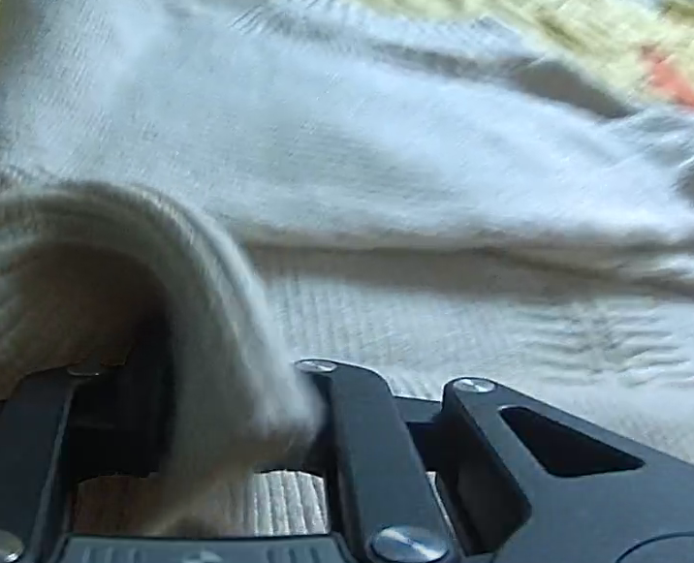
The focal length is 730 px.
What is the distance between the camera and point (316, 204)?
270 mm.

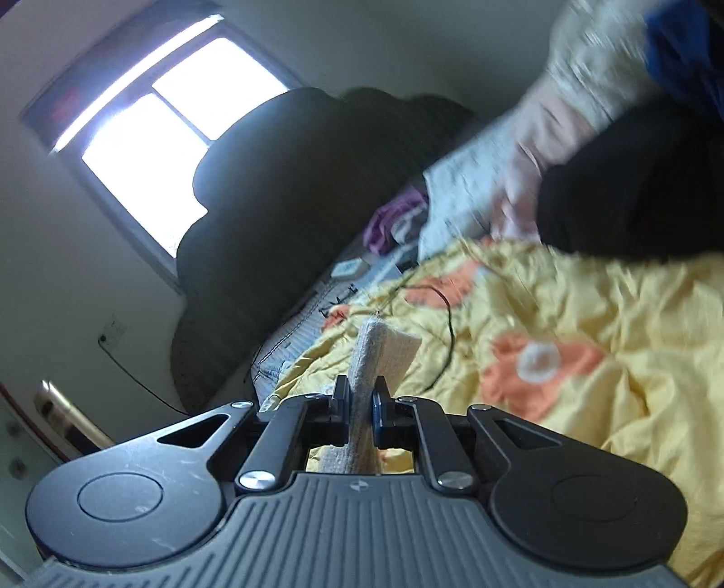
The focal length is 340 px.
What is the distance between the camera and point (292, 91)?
1396 mm.

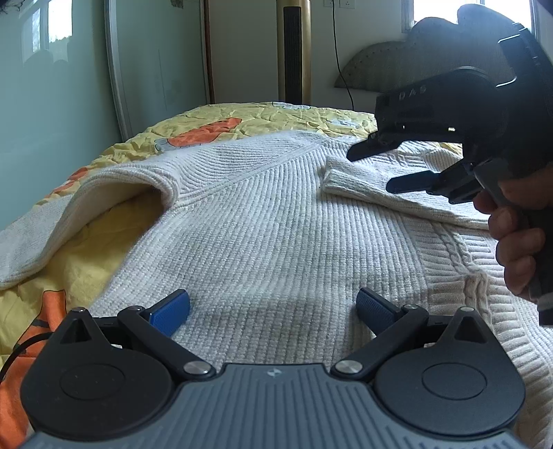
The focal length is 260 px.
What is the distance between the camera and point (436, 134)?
147 mm.

